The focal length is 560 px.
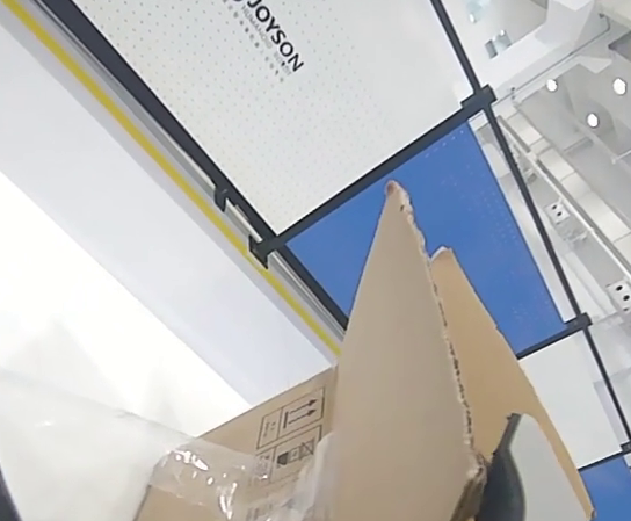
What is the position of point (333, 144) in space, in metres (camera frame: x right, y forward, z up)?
(0.066, 2.462, 0.461)

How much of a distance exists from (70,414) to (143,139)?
201.8 centimetres

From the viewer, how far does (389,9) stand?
7.233ft

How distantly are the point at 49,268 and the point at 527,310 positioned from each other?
2947 mm

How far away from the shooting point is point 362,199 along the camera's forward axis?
2632 mm

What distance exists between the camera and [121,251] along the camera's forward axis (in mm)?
1640

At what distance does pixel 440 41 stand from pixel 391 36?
0.182 m

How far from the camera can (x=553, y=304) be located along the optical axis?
9.917 ft

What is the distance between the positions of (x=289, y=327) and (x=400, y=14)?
125.4 cm

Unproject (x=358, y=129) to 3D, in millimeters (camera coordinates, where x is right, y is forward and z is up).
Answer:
(166, 2447, 512)

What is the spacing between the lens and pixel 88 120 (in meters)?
1.907

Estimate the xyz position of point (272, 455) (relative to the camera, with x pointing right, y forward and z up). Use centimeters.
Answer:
(-2.2, 29.7, -10.8)

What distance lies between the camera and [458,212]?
2.691 meters

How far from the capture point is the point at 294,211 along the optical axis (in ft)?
8.568

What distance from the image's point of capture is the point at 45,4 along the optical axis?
2029 millimetres

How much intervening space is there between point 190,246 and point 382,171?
0.928 meters

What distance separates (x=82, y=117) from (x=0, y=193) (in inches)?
63.68

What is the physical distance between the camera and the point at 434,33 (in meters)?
2.269
